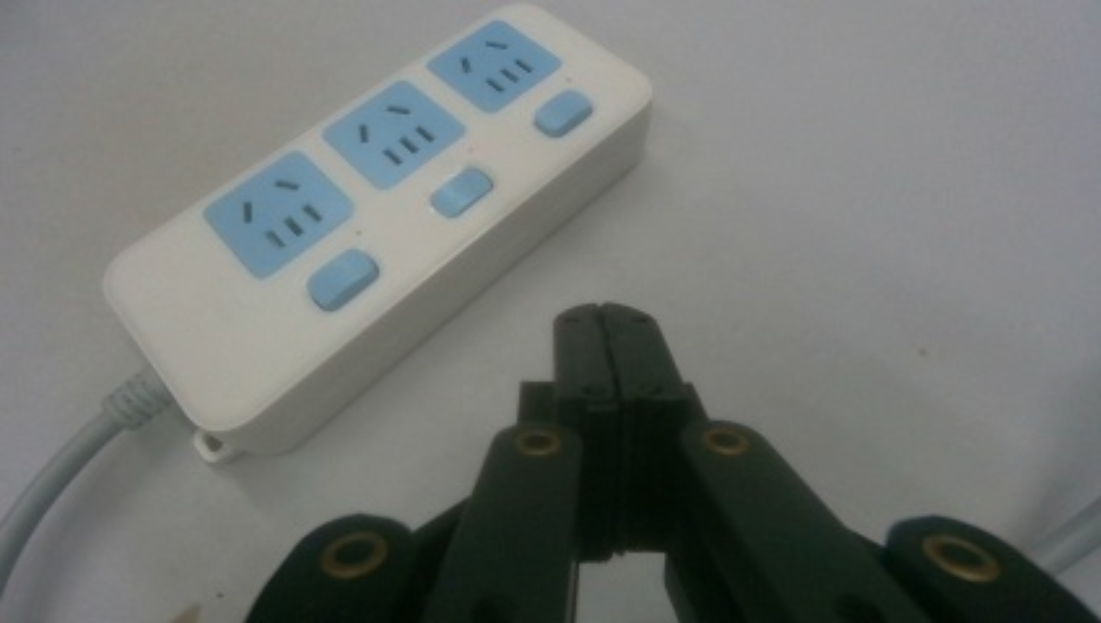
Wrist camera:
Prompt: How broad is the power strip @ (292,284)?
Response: 7 centimetres

